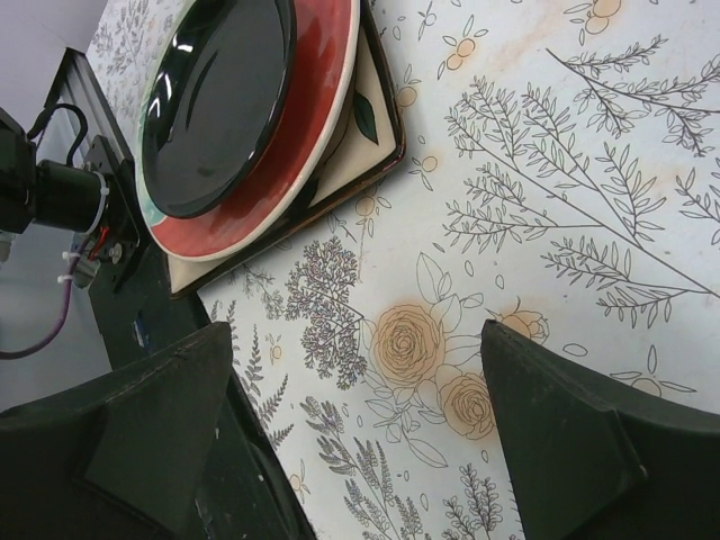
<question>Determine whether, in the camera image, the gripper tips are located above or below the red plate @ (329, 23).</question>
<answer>Below.</answer>
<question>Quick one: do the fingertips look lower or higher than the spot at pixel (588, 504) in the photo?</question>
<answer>Higher.</answer>
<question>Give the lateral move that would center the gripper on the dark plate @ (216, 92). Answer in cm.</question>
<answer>Left 8.7 centimetres.</answer>
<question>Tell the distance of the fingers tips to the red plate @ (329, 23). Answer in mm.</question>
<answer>180 millimetres.</answer>
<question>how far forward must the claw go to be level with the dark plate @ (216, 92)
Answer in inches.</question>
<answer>6.9 inches.</answer>
